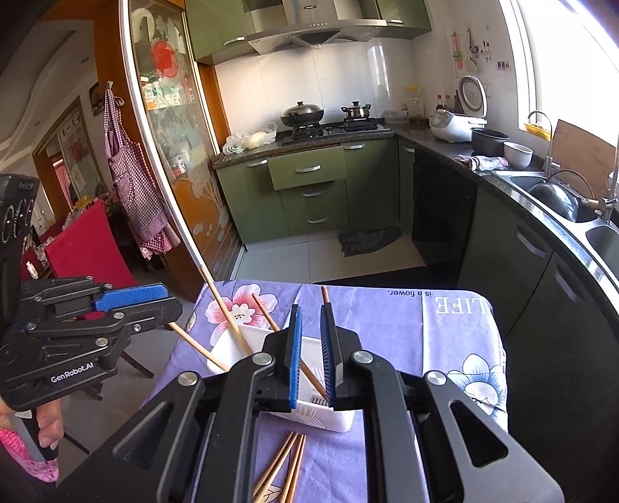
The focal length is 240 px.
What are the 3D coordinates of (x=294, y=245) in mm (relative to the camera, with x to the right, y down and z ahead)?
(-109, -83, 1938)

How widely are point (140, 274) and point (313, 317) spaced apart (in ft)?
7.758

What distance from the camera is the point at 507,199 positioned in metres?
0.509

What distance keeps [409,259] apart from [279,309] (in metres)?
1.309

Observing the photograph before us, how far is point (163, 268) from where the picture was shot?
2016mm

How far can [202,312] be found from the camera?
487 millimetres

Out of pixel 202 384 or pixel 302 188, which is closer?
pixel 202 384

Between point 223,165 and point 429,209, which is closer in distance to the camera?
point 429,209

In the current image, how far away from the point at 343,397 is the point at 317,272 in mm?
1574

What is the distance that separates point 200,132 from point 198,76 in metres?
0.489

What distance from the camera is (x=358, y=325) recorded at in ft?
1.298

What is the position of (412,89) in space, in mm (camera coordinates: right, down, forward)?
(896, -1420, 1526)

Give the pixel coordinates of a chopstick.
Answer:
(312,377)

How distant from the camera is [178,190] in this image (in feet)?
3.683

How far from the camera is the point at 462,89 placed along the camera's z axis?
0.933 m

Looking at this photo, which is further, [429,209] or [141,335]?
[141,335]

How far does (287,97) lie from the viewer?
65.82 inches

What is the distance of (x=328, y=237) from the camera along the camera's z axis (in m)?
1.928

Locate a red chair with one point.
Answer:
(89, 248)
